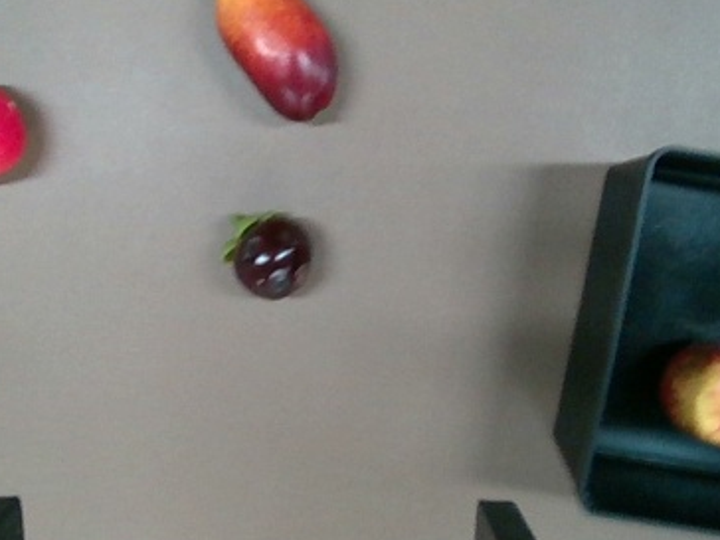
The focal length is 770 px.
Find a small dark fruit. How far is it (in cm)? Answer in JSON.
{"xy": [271, 250], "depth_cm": 54.0}
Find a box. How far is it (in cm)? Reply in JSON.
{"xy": [707, 252], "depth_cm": 56.8}
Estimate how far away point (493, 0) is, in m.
0.558
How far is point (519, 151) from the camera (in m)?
0.570
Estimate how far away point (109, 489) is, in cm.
62.4
